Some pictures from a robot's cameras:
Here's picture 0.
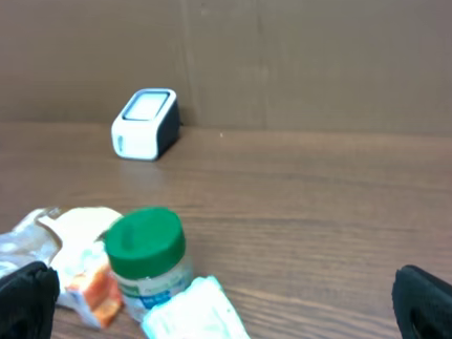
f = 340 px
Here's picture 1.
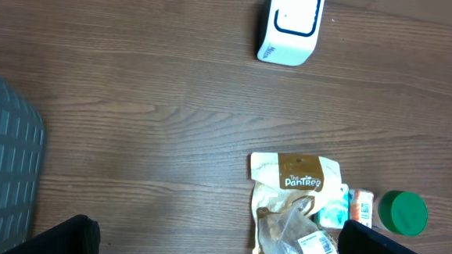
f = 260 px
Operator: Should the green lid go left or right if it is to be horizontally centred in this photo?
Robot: left
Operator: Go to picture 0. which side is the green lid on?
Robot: left
